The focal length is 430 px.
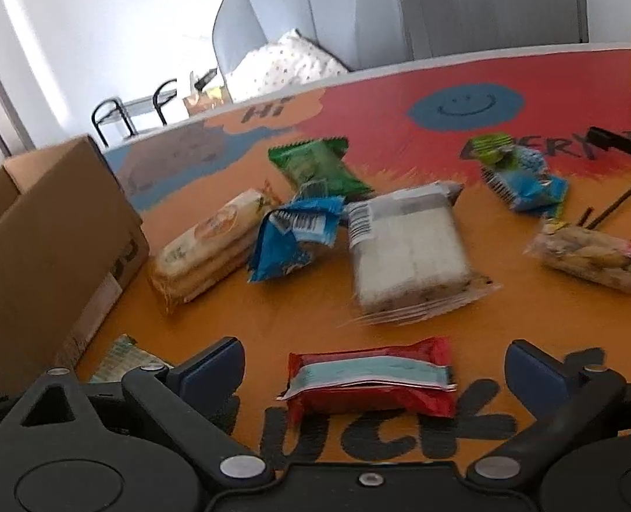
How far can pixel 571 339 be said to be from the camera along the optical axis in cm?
15.3

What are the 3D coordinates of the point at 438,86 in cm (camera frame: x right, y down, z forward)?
(11.0, -15.6, 36.6)

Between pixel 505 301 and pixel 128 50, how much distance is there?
241.5 cm

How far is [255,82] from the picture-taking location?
89.7 cm

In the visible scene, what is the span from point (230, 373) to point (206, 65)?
194.4 centimetres

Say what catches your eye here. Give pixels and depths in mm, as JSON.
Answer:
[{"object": "grey chair", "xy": [313, 6], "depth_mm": 914}, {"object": "red snack packet", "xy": [371, 378], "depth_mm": 154}, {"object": "orange biscuit pack", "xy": [208, 250], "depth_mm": 245}, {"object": "blue packet", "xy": [289, 244], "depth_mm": 222}, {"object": "box", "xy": [4, 262], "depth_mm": 193}, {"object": "green packet", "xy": [318, 166], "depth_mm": 261}]

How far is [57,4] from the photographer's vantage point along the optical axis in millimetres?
1871

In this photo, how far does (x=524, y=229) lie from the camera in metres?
0.20

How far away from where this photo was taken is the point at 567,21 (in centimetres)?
141.5

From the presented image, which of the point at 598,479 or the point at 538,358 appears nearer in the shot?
the point at 598,479

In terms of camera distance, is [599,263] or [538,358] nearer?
[538,358]

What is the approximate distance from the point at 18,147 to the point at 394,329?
123.00 inches

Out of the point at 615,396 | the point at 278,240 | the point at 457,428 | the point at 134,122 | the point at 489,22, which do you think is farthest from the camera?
the point at 134,122

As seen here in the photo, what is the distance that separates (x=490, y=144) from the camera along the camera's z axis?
0.22 m

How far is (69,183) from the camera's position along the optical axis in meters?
0.23

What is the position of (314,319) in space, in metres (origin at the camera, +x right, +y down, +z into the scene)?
(-0.001, 0.031, 0.211)

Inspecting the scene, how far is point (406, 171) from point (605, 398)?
228 millimetres

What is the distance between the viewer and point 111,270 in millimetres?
263
